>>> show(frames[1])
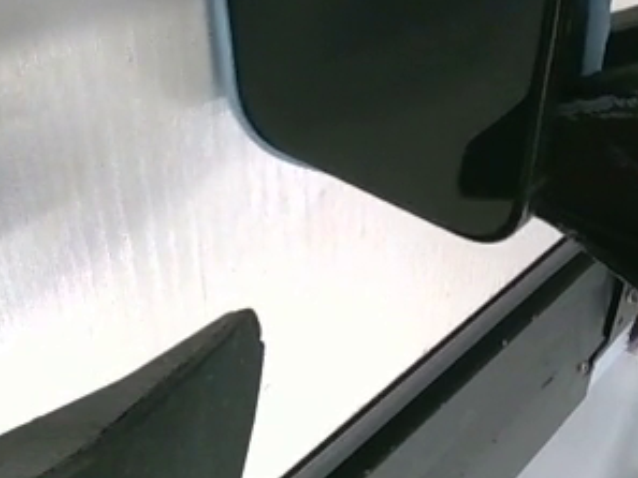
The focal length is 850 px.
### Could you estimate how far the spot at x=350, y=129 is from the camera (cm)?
16.0

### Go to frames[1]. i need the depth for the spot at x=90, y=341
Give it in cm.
18.3

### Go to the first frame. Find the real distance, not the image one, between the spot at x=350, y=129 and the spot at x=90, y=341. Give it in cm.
7.1

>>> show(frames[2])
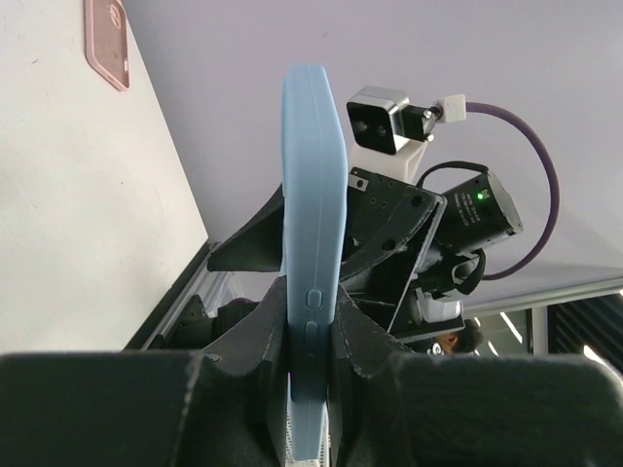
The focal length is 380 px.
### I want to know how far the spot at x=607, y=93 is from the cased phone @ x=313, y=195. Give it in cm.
86.5

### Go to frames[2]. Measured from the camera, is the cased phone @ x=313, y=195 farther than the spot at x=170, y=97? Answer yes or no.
no

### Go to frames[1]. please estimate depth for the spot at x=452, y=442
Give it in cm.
36.9

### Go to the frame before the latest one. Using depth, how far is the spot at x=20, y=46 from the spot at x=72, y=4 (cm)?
1.1

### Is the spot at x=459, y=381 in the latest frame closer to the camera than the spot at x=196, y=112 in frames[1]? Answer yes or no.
yes

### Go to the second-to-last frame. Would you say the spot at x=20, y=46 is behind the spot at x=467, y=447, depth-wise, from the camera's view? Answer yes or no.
no

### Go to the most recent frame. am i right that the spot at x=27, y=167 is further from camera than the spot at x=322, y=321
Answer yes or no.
yes

